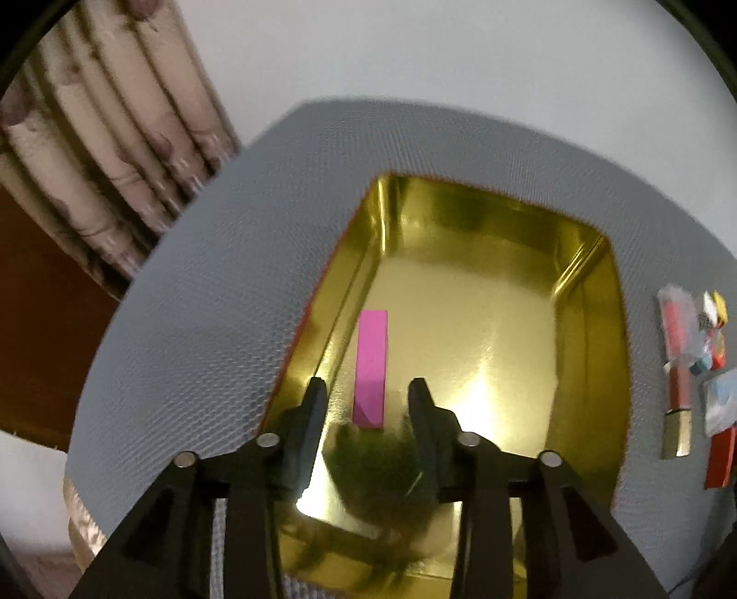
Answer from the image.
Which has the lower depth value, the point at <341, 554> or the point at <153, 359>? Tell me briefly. the point at <341, 554>
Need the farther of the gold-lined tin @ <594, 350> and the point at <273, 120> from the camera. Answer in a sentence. The point at <273, 120> is deeper.
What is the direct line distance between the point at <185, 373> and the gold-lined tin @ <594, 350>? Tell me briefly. Just about 301 mm.
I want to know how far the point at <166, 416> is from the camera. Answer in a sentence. It's 175 mm away.
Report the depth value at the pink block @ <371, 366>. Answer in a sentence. I'd estimate 154 mm.
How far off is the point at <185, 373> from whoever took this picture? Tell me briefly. Roughly 190 mm from the viewpoint.
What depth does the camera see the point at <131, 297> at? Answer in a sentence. Its depth is about 238 mm.
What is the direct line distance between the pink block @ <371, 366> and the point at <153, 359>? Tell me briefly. Roughly 201 mm.
